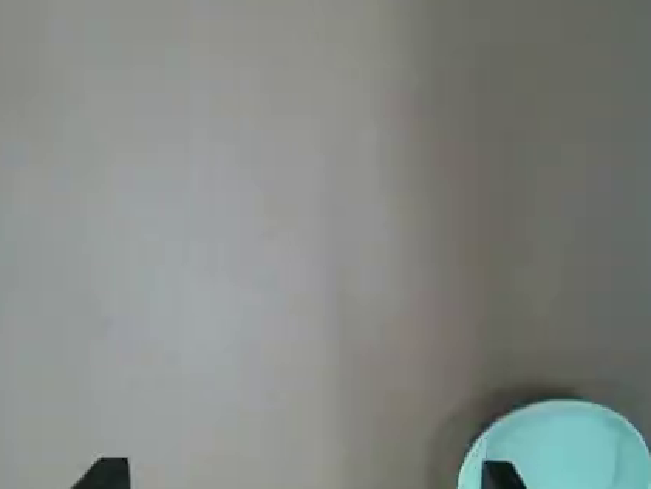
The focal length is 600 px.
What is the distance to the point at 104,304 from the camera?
0.560 metres

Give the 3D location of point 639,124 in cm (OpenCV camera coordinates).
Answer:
(26.9, -10.3, 51.0)

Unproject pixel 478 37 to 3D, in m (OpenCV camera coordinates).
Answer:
(0.126, -0.169, 0.496)

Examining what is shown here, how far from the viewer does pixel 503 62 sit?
500 mm

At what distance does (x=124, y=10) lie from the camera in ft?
1.631

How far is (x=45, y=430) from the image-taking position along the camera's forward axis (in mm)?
595

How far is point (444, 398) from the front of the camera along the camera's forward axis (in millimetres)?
578

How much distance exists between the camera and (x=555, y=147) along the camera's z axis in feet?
1.693

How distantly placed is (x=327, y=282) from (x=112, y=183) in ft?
0.684

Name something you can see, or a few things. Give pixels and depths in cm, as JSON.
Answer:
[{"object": "green plate", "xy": [555, 468], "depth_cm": 59.2}]

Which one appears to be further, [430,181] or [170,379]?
[170,379]

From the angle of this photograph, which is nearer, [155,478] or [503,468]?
[503,468]

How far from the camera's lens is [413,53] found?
0.500 metres

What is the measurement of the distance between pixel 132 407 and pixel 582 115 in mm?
497

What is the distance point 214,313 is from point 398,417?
0.206 metres

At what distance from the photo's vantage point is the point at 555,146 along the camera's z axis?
0.516 m

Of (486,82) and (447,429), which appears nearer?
(486,82)

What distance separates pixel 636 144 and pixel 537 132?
8.8 cm
